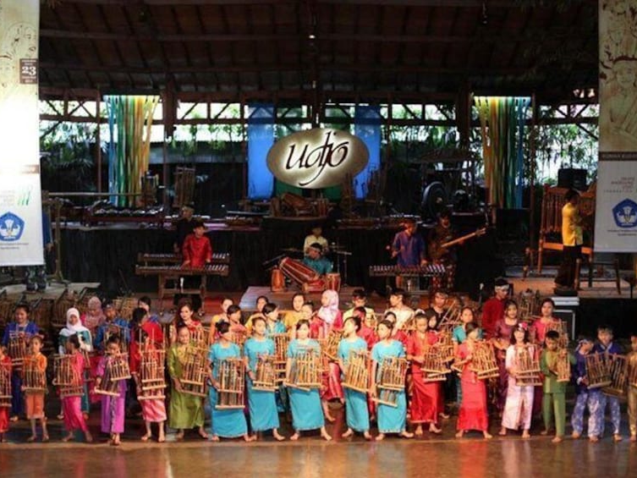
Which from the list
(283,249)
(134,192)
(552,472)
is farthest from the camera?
(134,192)

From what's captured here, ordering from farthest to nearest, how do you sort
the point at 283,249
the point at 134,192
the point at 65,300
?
1. the point at 134,192
2. the point at 283,249
3. the point at 65,300

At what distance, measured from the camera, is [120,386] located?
1165 cm

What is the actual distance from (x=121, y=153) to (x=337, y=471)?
42.5 feet

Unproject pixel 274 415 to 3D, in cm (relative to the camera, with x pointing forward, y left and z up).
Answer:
(1186, 42, -169)

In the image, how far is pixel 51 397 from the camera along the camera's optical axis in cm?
1375

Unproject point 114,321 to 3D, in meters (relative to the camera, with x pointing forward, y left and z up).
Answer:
(12.85, 2.12, -0.85)

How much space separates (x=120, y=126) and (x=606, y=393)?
514 inches

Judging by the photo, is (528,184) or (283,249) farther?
(528,184)

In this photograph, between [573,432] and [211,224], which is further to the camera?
[211,224]

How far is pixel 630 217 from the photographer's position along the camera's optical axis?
13.0m

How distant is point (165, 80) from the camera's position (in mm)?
23002

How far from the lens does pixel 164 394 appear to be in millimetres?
11907

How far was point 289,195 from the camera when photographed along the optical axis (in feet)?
63.0

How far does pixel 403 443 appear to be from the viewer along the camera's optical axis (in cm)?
1173

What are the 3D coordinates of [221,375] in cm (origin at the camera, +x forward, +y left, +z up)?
(1165, 91, -128)

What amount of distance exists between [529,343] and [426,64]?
11449 mm

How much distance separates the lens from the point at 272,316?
12.7 metres

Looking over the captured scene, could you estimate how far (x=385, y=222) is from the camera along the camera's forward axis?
19.7m

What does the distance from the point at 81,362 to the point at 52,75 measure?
12.2 meters

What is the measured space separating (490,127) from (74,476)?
44.8ft

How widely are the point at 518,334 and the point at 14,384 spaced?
198 inches
